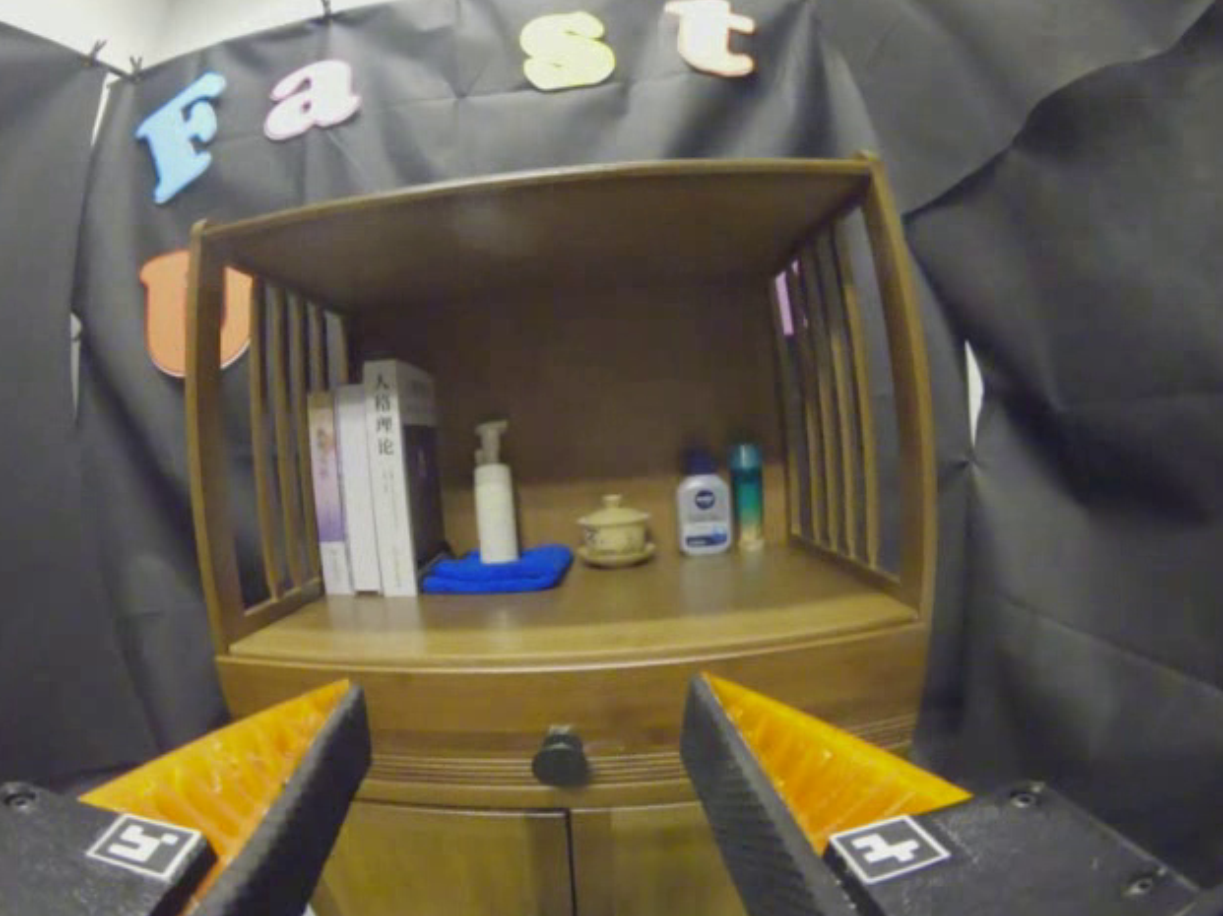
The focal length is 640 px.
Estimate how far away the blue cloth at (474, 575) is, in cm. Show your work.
Real size ≈ 15.3 cm
Edge pixels: (421, 582), (570, 564)
Apparent size = sqrt((570 - 421)^2 + (582 - 564)^2) = 150 px
Depth = focal length * real size / apparent size = 640 * 15.3 / 150 = 65.3 cm
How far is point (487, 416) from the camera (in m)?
0.777
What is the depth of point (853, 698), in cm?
37.7
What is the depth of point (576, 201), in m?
0.479
